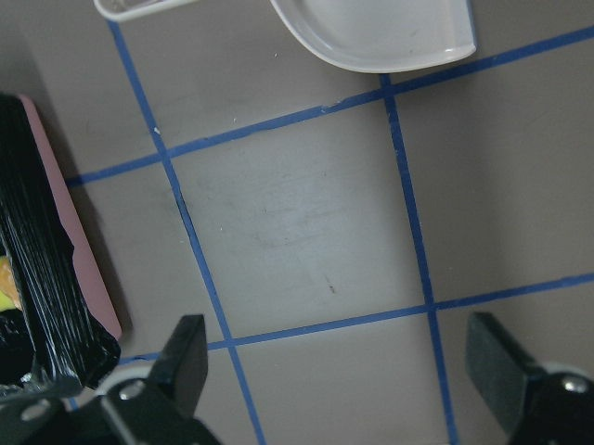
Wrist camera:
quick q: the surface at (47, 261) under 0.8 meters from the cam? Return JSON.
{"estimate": true}

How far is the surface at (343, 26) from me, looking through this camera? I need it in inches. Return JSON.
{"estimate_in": 15.7}

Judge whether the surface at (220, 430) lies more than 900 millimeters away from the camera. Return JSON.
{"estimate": false}

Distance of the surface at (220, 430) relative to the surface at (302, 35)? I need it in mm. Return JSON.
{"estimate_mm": 483}

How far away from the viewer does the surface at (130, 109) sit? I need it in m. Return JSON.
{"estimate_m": 0.443}

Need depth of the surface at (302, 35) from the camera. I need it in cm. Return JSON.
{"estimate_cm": 36.0}

